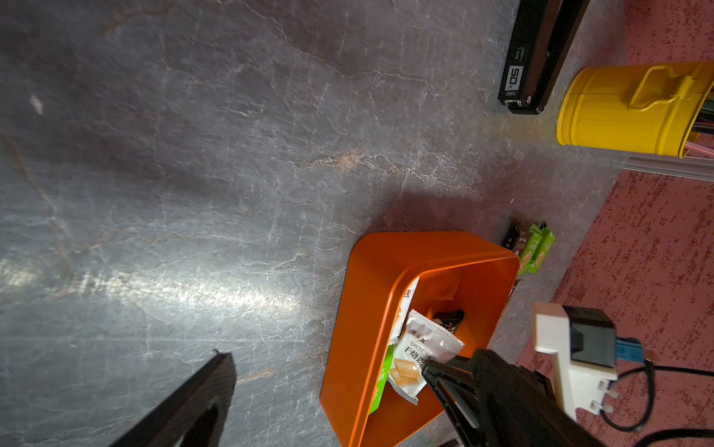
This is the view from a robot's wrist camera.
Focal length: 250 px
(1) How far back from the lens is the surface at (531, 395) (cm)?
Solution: 7.0 cm
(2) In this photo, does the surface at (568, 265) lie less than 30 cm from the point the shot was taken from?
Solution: no
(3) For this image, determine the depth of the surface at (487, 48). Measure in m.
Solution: 0.219 m
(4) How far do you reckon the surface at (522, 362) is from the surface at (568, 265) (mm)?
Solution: 273 mm
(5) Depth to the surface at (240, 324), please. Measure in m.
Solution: 0.173 m
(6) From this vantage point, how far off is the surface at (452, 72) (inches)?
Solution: 8.1 in
